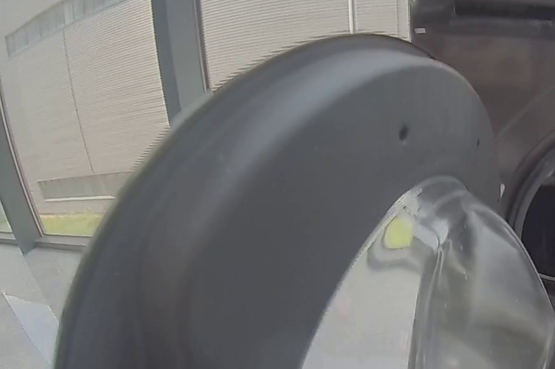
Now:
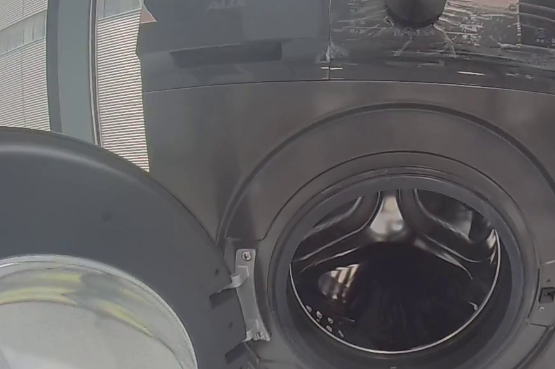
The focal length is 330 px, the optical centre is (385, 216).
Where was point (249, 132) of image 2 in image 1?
[521, 79]
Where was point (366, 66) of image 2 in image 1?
out of view
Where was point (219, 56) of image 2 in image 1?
[501, 10]
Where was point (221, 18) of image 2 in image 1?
out of view
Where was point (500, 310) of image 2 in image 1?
out of view
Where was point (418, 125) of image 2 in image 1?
out of view
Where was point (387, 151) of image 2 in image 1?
out of view
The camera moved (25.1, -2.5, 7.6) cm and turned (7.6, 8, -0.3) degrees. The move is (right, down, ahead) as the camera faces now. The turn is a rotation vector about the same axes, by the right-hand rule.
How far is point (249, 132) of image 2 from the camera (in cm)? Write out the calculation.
Match in image 1: (521, 79)
Lens distortion: too large to triangulate
Estimated depth ≈ 32.1 cm
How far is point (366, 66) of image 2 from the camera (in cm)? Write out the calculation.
Match in image 1: out of view, so can't triangulate
Estimated depth ≈ 30.4 cm
